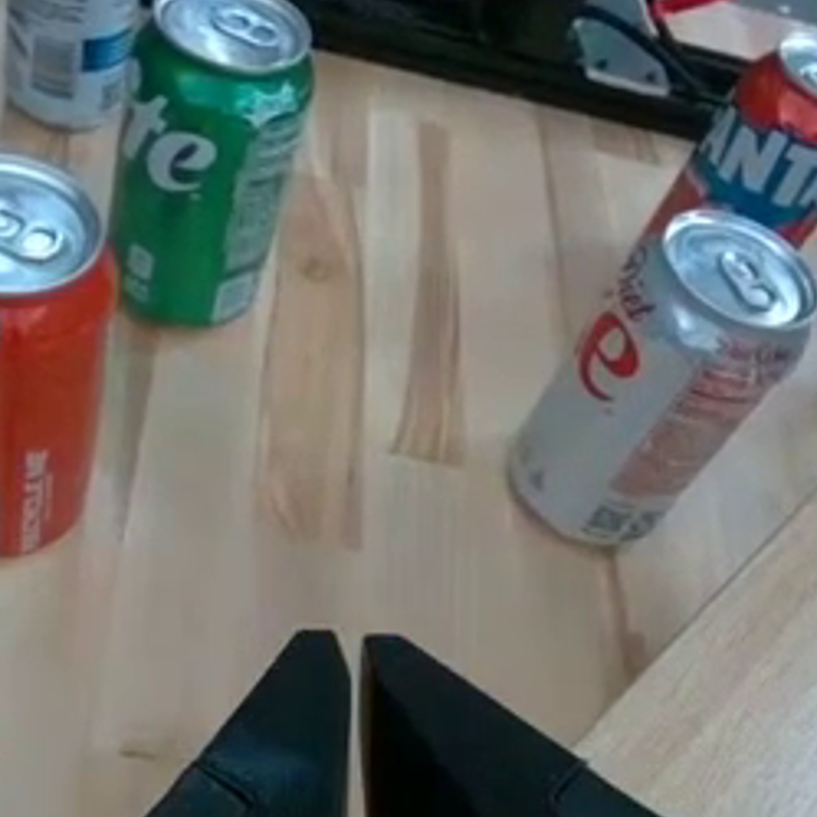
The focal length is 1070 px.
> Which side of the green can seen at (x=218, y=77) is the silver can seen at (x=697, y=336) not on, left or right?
left
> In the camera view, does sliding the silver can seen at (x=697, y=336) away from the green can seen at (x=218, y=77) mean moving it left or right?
right
